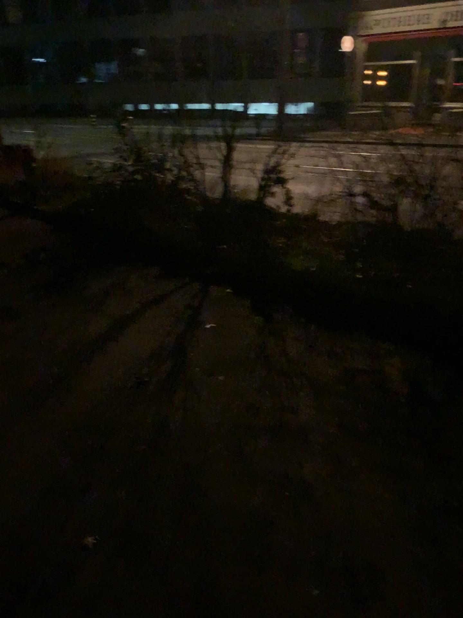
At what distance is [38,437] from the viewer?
237 cm

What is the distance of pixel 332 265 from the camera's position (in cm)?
385

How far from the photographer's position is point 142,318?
367 cm

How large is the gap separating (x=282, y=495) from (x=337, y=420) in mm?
582

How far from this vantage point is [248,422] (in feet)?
7.96

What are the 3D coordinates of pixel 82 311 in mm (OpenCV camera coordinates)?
(-1120, 69, 3848)

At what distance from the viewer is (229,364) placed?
2979mm

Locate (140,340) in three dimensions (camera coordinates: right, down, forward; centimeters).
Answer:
(-59, 25, 333)

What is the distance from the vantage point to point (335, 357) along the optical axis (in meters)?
3.02

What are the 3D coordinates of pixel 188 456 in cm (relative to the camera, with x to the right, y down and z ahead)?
(-18, 66, 220)

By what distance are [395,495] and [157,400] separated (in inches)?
48.8

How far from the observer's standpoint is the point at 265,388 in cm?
271

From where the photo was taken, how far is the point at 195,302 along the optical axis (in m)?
3.96

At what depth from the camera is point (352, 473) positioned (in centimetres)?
207
